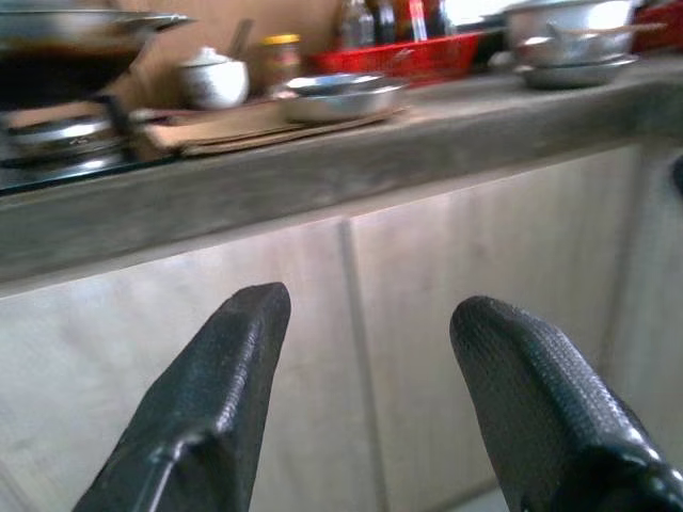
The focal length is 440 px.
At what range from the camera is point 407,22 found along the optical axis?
0.832 meters

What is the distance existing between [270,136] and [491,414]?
0.466m

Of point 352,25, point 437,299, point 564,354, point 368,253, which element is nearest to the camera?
point 564,354

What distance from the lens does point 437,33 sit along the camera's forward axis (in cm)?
84.5

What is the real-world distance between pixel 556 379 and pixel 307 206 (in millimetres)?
446

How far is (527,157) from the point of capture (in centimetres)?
57.7

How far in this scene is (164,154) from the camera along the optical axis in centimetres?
47.7

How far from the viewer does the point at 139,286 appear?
1.555ft

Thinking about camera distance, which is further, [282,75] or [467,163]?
[282,75]

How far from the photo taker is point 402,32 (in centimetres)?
83.9

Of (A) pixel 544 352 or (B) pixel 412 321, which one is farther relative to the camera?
(B) pixel 412 321

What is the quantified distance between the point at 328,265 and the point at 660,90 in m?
0.521

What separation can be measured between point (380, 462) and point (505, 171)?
0.513 meters

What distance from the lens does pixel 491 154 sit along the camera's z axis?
555 mm

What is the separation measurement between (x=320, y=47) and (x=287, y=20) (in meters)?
0.087

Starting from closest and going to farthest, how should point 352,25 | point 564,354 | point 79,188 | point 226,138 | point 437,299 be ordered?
point 564,354
point 79,188
point 226,138
point 437,299
point 352,25

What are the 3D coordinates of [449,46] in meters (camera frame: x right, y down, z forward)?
(0.200, -0.400, 0.831)

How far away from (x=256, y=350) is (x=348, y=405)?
61.5 cm

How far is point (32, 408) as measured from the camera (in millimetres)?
497

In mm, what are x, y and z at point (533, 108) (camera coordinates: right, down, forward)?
(239, -187, 553)

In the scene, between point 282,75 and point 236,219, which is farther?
point 282,75

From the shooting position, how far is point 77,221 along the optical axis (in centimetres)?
42.7

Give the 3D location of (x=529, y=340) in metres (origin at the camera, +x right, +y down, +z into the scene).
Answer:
(0.031, 0.014, 0.073)
